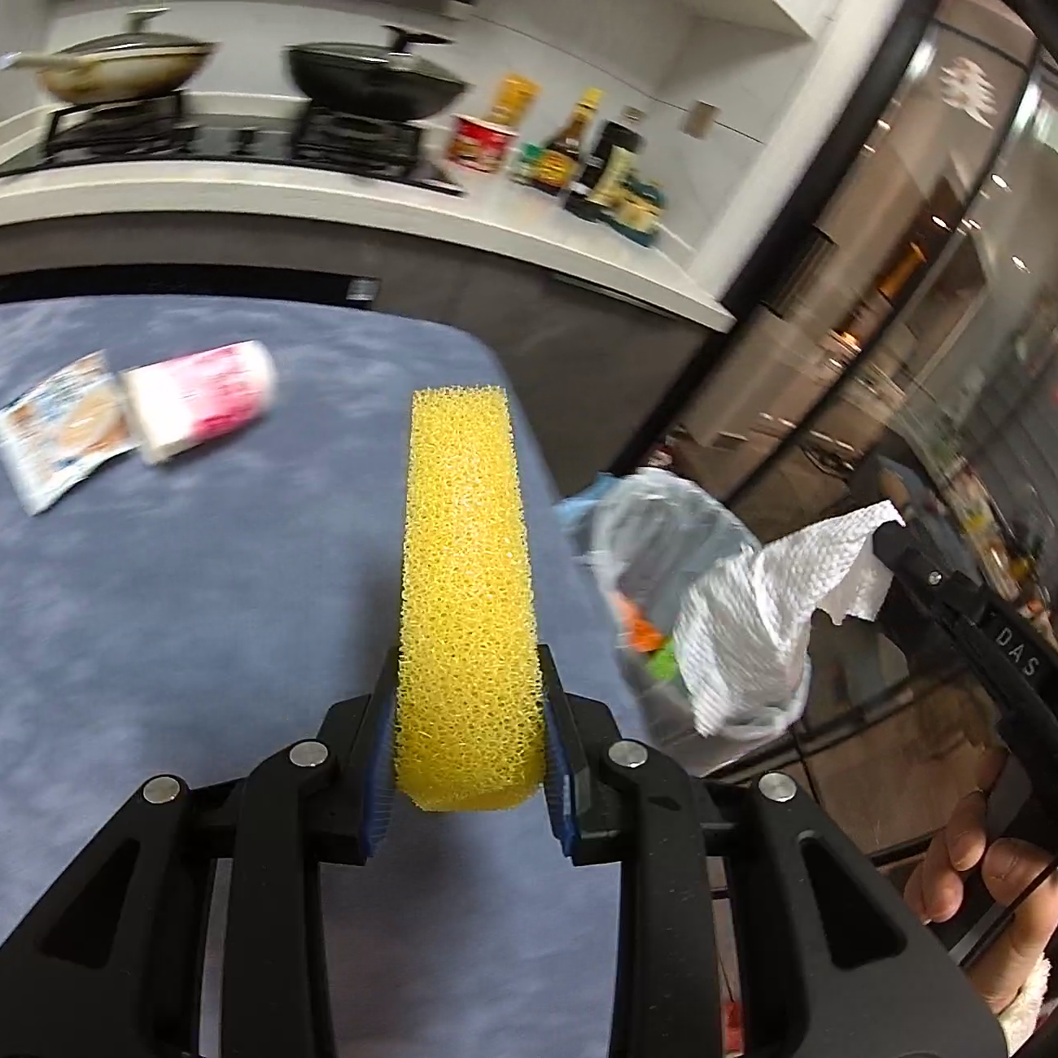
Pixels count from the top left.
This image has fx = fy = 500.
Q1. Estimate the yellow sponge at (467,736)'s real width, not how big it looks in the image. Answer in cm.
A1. The physical width of the yellow sponge at (467,736) comes out to 3.0 centimeters.

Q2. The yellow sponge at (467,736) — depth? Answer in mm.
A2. Measured from the camera, the yellow sponge at (467,736) is 98 millimeters away.

